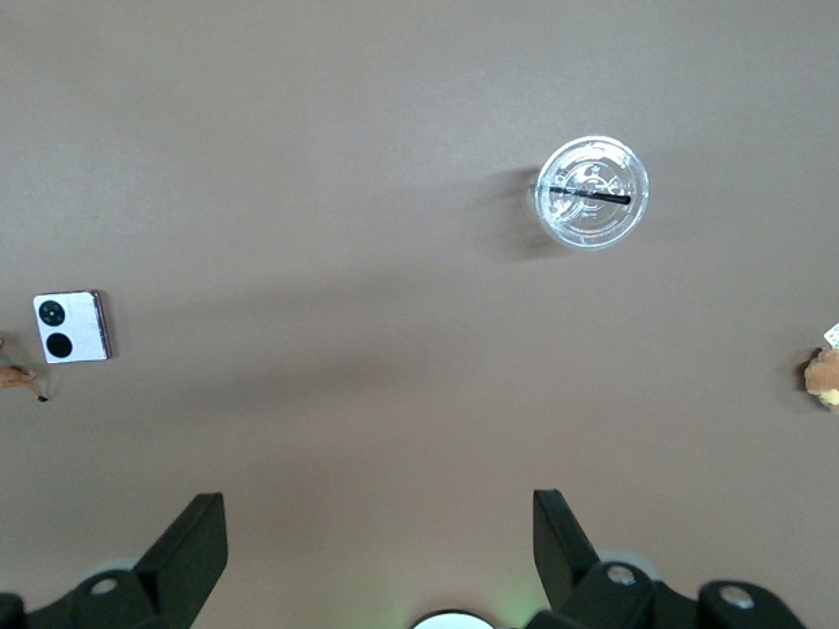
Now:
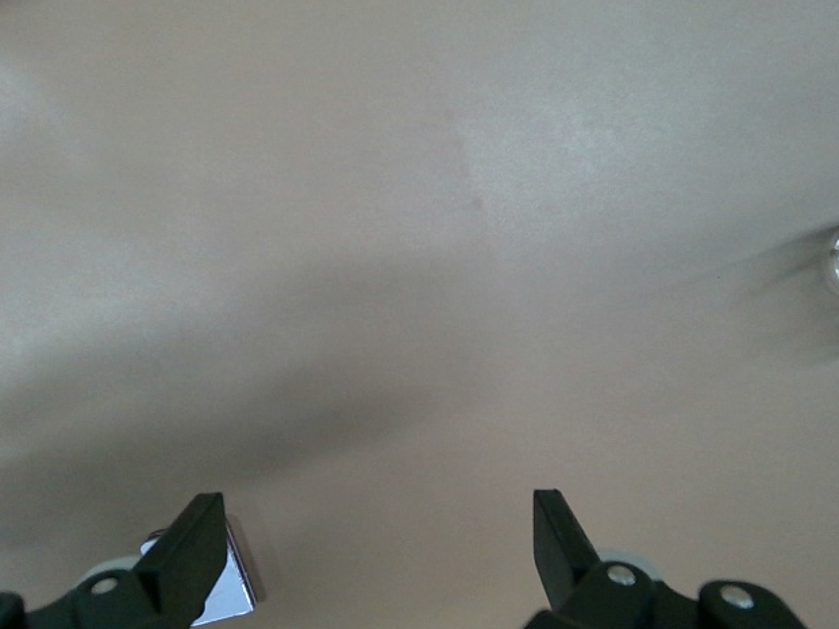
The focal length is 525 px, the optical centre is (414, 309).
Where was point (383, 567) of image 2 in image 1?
[202, 349]
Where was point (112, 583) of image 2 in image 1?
on the gripper
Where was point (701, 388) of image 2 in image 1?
[433, 263]
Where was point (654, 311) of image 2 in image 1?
[408, 203]
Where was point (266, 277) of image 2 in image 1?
[152, 126]
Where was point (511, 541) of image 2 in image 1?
[292, 347]
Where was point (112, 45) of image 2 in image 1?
out of view
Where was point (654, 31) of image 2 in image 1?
[434, 11]
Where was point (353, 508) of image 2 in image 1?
[188, 302]
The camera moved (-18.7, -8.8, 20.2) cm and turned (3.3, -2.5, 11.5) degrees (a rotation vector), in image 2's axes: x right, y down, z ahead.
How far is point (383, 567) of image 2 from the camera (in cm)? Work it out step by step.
In image 1: (202, 349)
Lens distortion: small
Without the rotation = (202, 349) rotated by (-3.3, 2.5, -11.5) degrees = (241, 417)
Parallax in y = 417 − 567 = -150 px
Pixels from centre = 417 − 309 = 108 px
Depth = (focal length × move down − pixels from centre × move ahead) / parallax = (525 × (-8.8) − 108 × 20.2) / (-150) = (-4620 − 2181.6) / (-150) = -6801.6 / (-150) = 45.3 cm
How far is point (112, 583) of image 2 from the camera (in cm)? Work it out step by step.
In image 1: it moves with the camera, so can't triangulate
Estimated depth ≈ 10.4 cm
